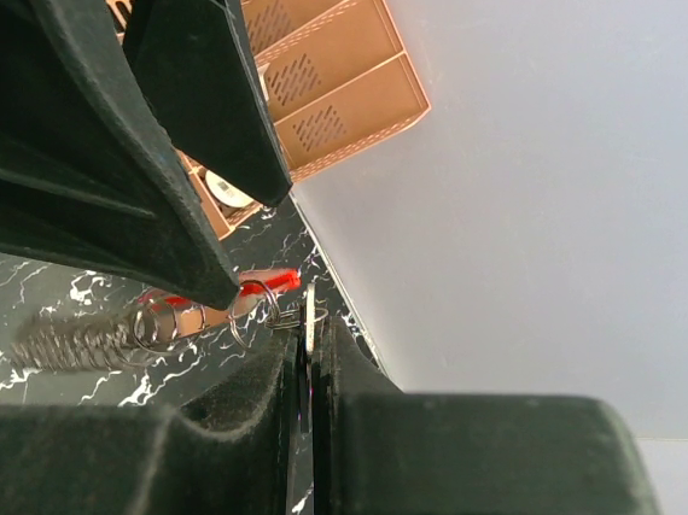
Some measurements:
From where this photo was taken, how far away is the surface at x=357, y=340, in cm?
Around 86.4 centimetres.
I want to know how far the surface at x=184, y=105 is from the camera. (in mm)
174 millimetres or so.
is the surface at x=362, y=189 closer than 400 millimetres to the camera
nope
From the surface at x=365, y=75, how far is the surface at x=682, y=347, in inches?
Looks like 22.6 inches.
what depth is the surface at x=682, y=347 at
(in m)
I'd say 0.647 metres.
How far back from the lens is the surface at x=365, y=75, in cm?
65.8 centimetres from the camera.
